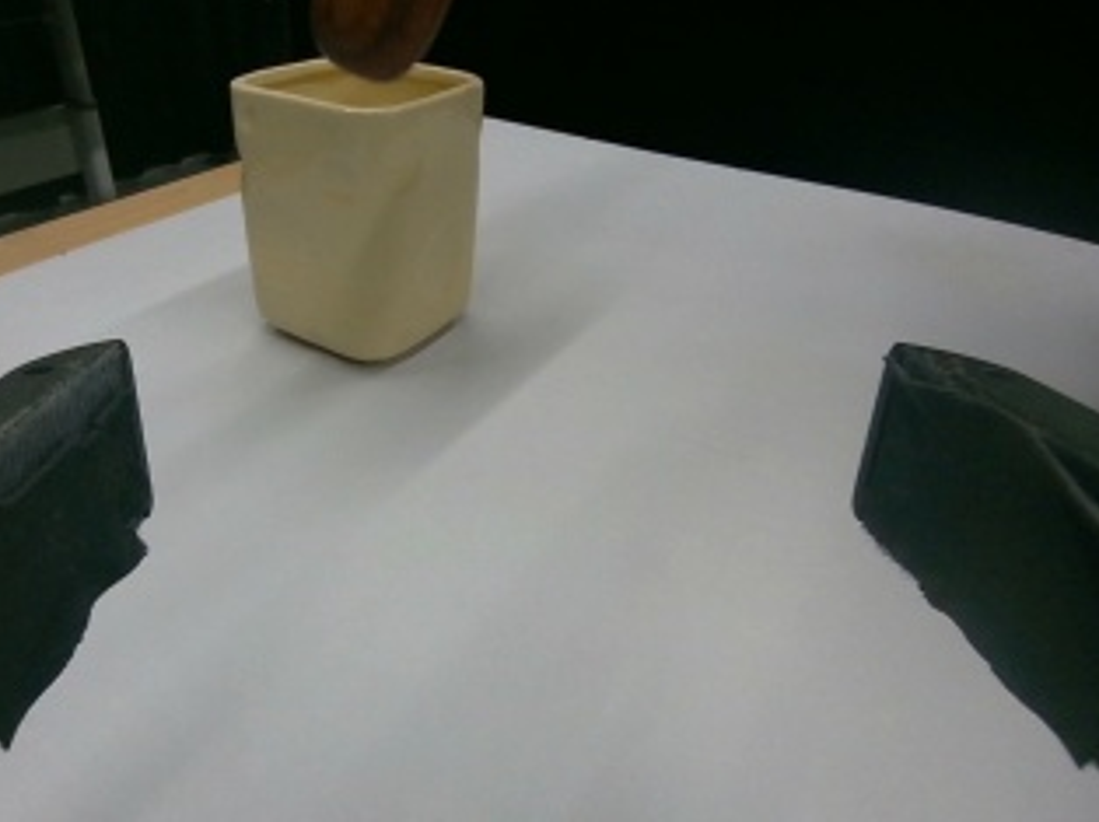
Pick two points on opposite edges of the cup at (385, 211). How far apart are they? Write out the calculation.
True size ≈ 9.7 cm
Edges: (246, 211), (477, 211)
Size in pixels = 477 - 246 = 231 px
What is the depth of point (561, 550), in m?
0.247
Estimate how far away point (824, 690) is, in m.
0.207
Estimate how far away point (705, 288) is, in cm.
40.9
